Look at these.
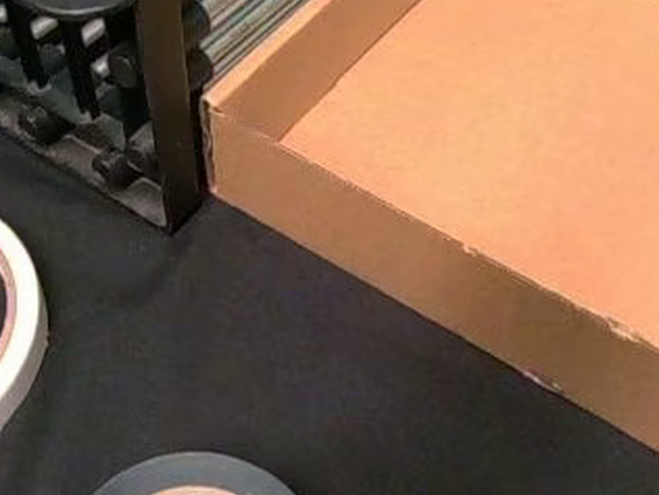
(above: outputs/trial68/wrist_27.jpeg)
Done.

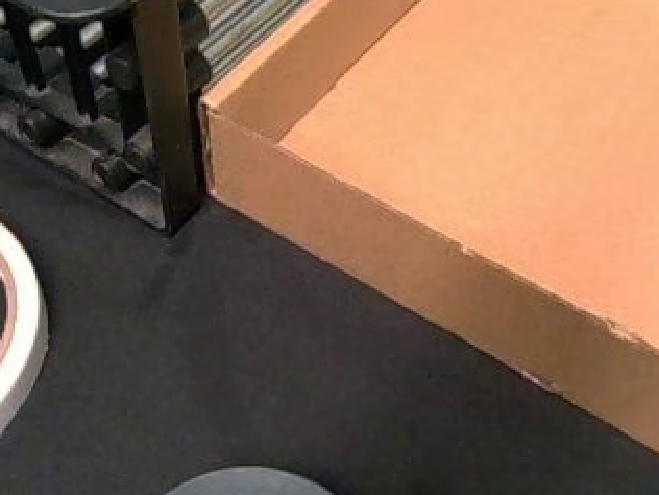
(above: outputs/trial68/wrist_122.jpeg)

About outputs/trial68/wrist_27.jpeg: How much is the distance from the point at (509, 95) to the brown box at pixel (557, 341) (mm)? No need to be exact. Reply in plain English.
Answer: Straight-line distance, the point at (509, 95) to the brown box at pixel (557, 341): 120mm.
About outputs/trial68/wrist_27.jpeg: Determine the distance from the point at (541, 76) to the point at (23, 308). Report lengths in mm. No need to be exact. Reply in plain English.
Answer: distance from the point at (541, 76) to the point at (23, 308) is roughly 199mm
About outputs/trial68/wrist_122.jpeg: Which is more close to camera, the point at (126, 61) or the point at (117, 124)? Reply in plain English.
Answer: For the point at (126, 61) versus the point at (117, 124), closer to the camera is the point at (126, 61).
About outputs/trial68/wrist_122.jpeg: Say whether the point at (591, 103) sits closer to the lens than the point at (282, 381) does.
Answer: no
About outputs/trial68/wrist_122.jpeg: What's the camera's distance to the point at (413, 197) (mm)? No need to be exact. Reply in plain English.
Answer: From where the picture was taken, the point at (413, 197) is about 268mm away.
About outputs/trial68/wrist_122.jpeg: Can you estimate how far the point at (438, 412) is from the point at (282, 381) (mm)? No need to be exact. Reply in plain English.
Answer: As the crow flies, the point at (282, 381) to the point at (438, 412) is 44mm.
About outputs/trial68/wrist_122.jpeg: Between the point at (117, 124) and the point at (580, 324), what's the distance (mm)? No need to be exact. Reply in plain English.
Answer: The point at (117, 124) and the point at (580, 324) are 147mm apart.
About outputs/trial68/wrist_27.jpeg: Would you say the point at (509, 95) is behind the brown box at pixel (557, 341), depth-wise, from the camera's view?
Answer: yes
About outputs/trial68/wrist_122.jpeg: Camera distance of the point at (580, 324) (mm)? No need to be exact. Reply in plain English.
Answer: By my estimate, the point at (580, 324) is 200mm from the camera.
